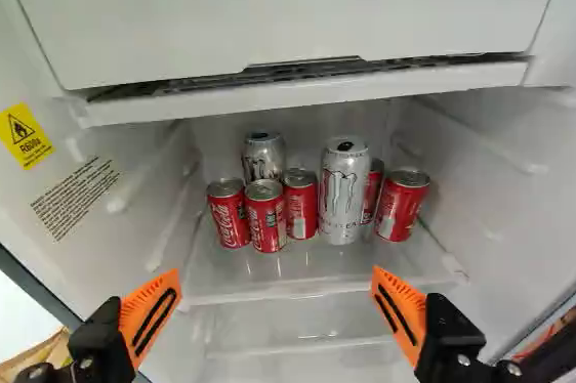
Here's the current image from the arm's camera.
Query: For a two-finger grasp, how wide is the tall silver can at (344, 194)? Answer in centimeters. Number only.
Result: 5.9
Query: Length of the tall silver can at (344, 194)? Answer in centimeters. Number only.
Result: 15.4
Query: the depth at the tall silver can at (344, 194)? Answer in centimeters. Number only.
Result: 31.9
